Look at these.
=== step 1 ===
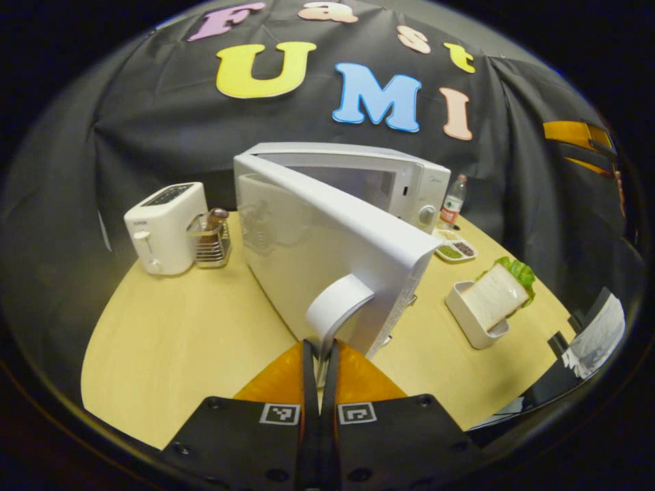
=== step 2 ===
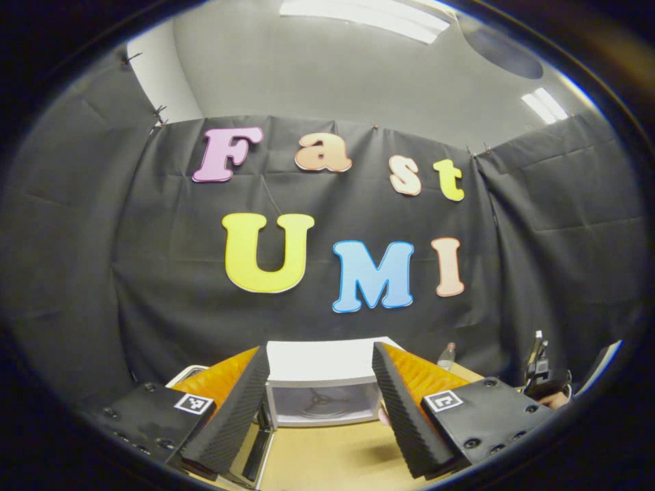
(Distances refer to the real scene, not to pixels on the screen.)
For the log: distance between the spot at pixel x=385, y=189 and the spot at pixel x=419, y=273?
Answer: 456 mm.
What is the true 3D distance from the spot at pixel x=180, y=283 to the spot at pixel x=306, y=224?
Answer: 552 mm.
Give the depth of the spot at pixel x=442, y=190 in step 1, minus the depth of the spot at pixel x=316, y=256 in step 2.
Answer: -395 mm.
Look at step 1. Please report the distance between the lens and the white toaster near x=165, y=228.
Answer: 345 mm.
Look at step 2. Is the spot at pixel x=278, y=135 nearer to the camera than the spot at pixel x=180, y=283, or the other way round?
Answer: The spot at pixel x=180, y=283.
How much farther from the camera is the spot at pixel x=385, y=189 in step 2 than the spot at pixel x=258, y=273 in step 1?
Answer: 571 mm.
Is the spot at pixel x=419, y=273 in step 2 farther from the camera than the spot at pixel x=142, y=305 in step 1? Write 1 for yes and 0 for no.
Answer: 1
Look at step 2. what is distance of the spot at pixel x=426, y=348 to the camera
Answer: 833 mm.
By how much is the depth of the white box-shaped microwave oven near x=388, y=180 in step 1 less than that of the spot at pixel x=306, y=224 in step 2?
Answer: 361 mm.
